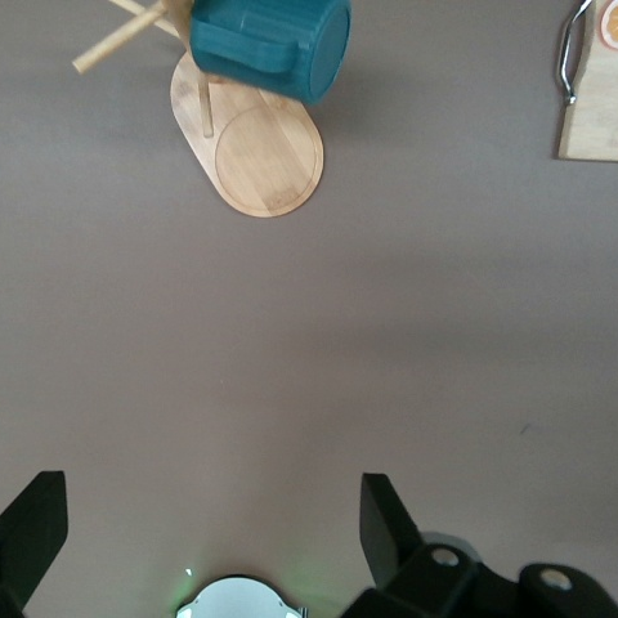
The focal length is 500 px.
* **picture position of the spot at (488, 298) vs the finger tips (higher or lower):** higher
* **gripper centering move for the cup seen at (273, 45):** right: 29 mm / up: 227 mm
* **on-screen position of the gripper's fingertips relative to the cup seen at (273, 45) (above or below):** below
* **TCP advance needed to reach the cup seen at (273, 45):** 189 mm
